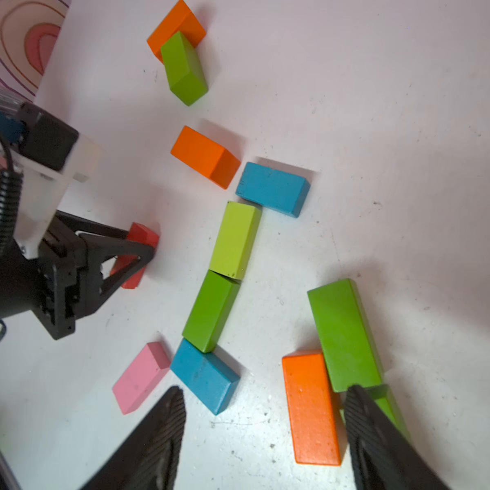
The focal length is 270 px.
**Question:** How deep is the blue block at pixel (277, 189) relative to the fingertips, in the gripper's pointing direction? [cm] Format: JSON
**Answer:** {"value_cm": 16.0}

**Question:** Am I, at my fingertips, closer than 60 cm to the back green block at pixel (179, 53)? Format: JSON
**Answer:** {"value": true}

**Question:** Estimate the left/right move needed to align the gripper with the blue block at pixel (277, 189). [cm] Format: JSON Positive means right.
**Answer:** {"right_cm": 0.6}

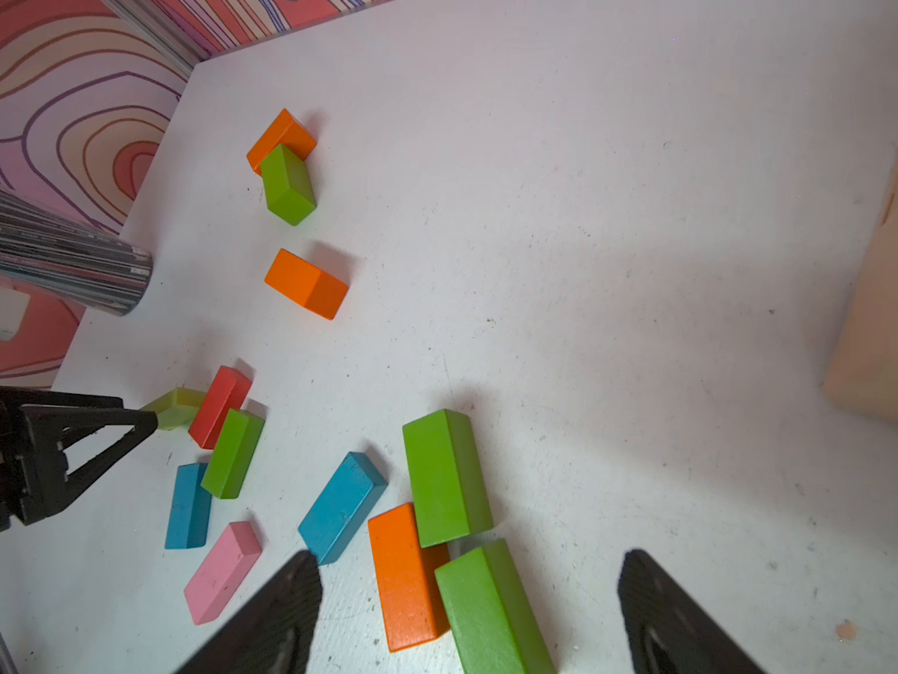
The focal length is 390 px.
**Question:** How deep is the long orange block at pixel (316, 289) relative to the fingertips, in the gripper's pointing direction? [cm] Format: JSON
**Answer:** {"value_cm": 21.4}

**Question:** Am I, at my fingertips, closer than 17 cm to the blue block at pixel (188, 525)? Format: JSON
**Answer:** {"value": false}

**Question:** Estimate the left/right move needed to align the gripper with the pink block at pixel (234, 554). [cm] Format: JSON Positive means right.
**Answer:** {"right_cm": -16.8}

